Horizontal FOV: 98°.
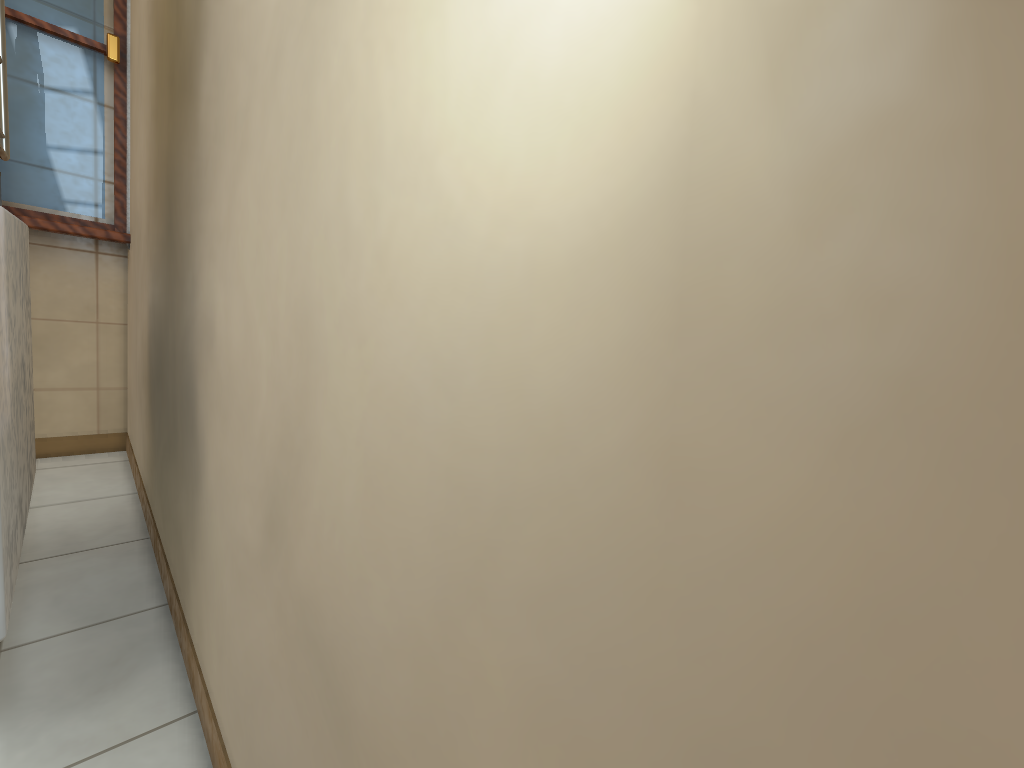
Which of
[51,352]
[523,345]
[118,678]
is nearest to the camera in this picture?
[523,345]

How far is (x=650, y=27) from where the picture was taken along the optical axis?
18.6 cm

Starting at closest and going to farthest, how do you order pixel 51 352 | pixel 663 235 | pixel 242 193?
pixel 663 235
pixel 242 193
pixel 51 352

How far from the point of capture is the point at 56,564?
4.184 feet

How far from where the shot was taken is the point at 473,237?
0.884 ft

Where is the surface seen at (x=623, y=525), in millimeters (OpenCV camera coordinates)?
(49, 63, 198)

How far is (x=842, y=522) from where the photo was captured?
14.1cm

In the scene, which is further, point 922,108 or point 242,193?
point 242,193

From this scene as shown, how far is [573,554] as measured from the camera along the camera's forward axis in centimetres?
21.8

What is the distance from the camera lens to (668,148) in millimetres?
181

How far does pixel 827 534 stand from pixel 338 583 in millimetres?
402

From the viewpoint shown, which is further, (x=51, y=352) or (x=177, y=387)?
(x=51, y=352)

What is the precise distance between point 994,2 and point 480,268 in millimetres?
210

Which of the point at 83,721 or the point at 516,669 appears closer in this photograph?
the point at 516,669

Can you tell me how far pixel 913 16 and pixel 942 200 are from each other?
0.05m

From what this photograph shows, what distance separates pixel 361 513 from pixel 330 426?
94mm

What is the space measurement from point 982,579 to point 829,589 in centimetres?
3.7

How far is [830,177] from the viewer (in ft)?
0.47

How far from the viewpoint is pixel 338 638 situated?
41.7cm

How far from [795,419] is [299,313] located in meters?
0.47

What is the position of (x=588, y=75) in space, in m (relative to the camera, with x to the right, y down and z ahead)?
(0.036, -0.144, 0.208)

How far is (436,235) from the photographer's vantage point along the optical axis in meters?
0.30

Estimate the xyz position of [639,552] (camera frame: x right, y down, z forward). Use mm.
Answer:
(55, 72, 192)
